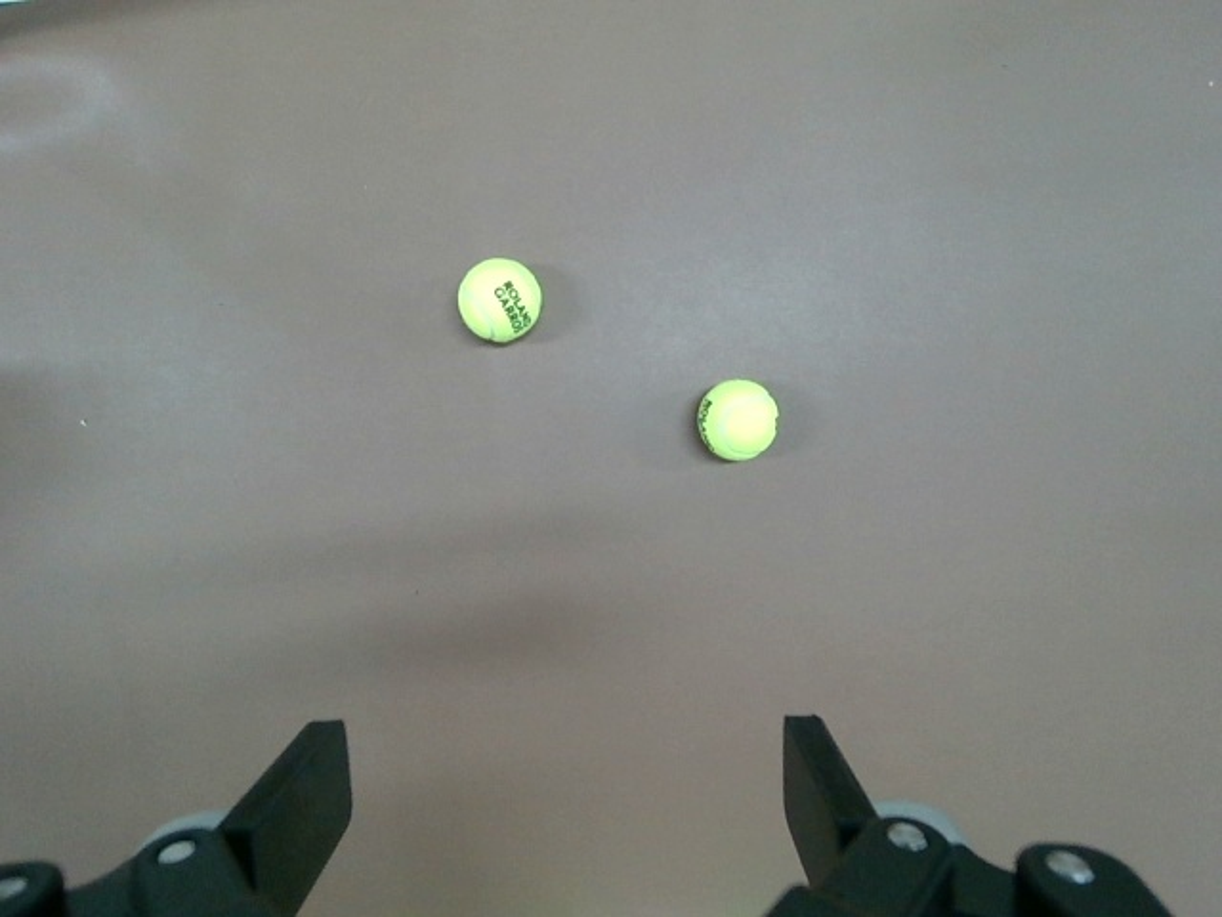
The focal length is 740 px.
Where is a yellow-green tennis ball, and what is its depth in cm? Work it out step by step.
Location: (499, 291)
Edges: (470, 270), (529, 330)
Apparent size = sqrt((529 - 470)^2 + (330 - 270)^2) = 84 px
Physical size ≈ 6.7 cm
Depth = focal length * physical size / apparent size = 740 * 6.7 / 84 = 59.0 cm
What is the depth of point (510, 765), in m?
0.70
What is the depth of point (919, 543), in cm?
66.8
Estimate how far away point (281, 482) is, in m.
0.67
